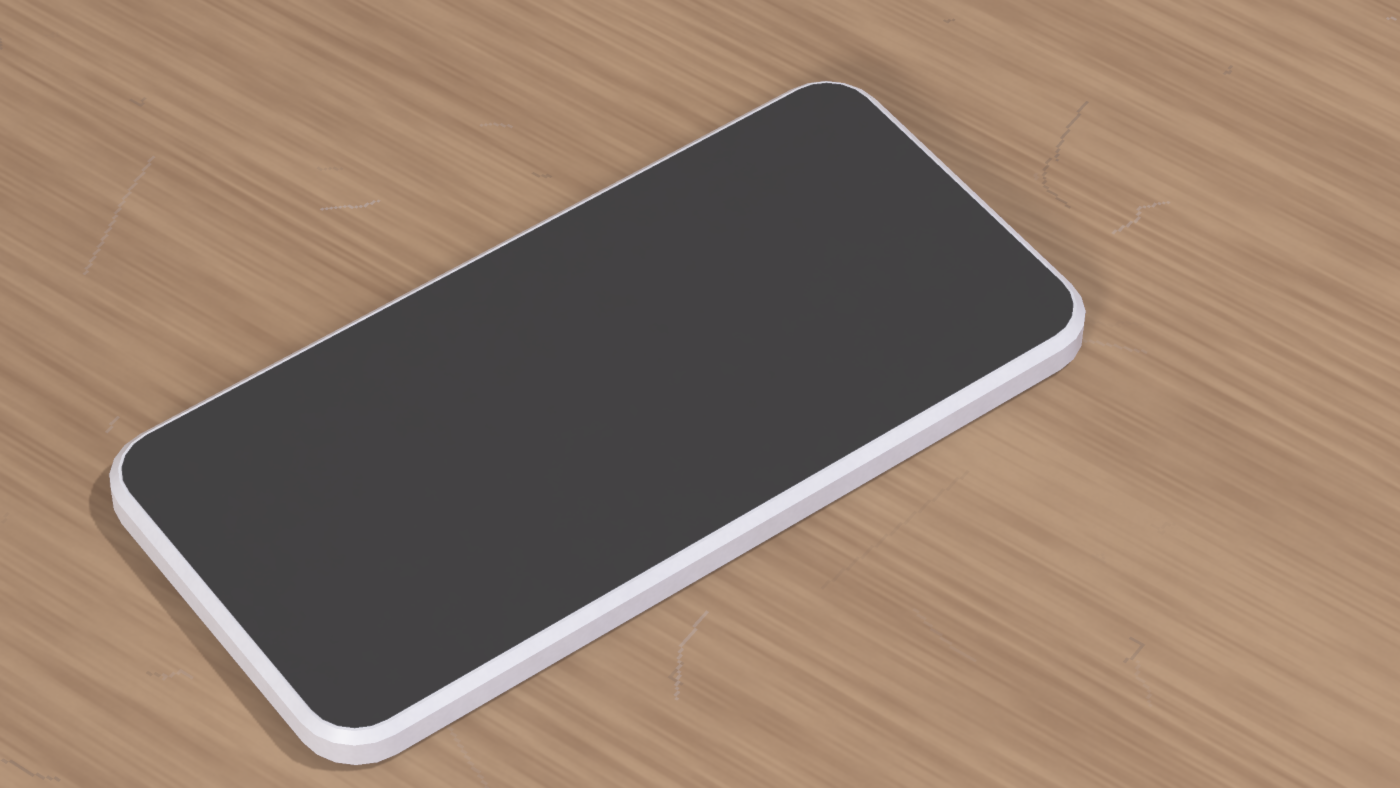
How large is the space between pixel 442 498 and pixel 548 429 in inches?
0.84

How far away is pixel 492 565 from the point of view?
651 mm

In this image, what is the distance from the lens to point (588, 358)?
0.679 m

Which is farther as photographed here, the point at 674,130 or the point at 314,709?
the point at 674,130

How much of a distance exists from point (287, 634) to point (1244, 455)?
155mm

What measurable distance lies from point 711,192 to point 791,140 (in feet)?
0.059

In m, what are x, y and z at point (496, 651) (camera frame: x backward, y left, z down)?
(-0.641, 0.031, 0.039)

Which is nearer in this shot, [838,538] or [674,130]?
[838,538]

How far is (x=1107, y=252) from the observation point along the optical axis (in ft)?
2.314

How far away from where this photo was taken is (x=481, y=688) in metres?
0.640

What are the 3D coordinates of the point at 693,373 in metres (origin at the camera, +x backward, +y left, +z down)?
(-0.677, 0.001, -0.003)

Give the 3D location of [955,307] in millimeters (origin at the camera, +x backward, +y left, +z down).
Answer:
(-686, -41, -14)

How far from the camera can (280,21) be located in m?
0.739

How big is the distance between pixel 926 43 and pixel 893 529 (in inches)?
4.24

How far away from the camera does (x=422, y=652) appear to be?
64.1cm

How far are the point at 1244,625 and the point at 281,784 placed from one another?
149 millimetres

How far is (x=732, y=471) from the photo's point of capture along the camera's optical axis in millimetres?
664

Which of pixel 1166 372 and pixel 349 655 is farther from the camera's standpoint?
pixel 1166 372

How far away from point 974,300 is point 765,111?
0.054 meters

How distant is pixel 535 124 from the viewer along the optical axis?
2.373 ft

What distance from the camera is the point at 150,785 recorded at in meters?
0.635
